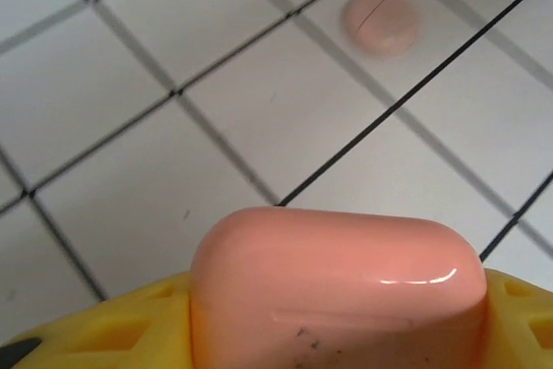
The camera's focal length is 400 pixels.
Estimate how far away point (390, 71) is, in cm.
27.4
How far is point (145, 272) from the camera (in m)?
0.214
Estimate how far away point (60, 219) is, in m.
0.221
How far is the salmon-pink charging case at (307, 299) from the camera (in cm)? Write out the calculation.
Actual size ≈ 5.4 cm
Opposite edges: (191, 299), (484, 299)
Apparent size = 484 − 191 = 293 px
Depth = focal length × actual size ÷ apparent size = 400 × 5.4 ÷ 293 = 7.4 cm
